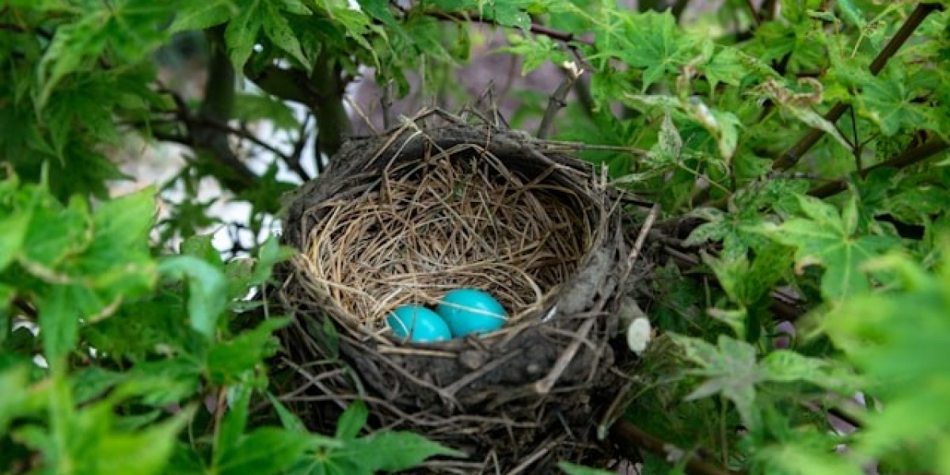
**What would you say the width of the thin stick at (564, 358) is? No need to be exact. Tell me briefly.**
4 millimetres wide.

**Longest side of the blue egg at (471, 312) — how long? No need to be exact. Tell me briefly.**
Approximately 28 millimetres.

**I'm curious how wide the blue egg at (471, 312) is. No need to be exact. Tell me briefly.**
Maybe 18 millimetres.

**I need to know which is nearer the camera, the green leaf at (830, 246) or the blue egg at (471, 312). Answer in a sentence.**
It's the green leaf.

